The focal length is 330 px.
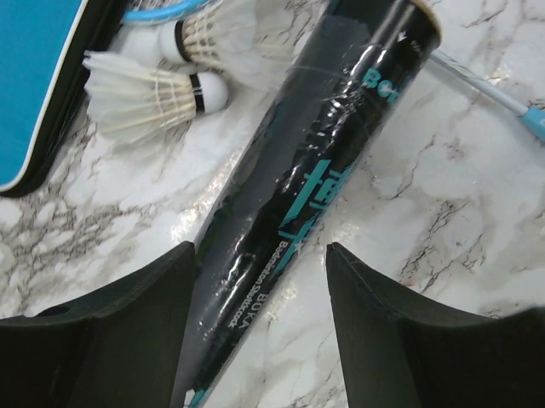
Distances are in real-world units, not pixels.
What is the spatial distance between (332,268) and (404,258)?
0.140 m

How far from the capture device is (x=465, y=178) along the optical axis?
240 millimetres

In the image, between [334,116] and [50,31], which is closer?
[334,116]

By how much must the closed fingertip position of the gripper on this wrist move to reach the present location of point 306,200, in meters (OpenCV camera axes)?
(0.024, -0.023, 0.035)

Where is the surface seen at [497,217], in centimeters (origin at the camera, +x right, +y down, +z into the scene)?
(16.5, 0.7, 24.4)

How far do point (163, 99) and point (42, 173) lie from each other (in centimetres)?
11.8

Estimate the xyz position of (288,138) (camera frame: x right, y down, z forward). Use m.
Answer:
(0.007, -0.038, 0.181)

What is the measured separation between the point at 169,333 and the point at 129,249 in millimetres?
172

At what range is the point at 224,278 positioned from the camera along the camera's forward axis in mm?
194

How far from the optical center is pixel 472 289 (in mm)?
256

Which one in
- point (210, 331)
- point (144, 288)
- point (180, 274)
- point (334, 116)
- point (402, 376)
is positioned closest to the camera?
point (402, 376)

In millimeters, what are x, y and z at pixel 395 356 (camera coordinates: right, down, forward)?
(24, 30, 66)

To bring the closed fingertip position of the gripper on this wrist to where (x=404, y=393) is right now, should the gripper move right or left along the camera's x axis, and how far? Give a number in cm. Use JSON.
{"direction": "right", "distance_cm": 3.3}

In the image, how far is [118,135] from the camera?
19.8 centimetres

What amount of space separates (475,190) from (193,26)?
8.77 inches

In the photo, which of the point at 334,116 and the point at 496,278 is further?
the point at 496,278

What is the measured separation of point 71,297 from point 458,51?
0.349 metres

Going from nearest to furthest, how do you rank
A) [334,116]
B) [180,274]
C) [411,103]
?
1. [180,274]
2. [334,116]
3. [411,103]

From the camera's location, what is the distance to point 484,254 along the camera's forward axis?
0.820 ft

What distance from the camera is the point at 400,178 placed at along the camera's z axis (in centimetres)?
24.3

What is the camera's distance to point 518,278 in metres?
0.252

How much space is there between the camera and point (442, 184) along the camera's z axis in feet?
0.794

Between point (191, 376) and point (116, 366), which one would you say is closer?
point (116, 366)

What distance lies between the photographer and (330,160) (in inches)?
7.04

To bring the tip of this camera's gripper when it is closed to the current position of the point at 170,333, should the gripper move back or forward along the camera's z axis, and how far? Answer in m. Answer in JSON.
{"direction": "back", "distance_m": 0.036}

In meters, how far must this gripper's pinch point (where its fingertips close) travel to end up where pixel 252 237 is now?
0.040

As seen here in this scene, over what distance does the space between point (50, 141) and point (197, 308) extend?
0.159 metres
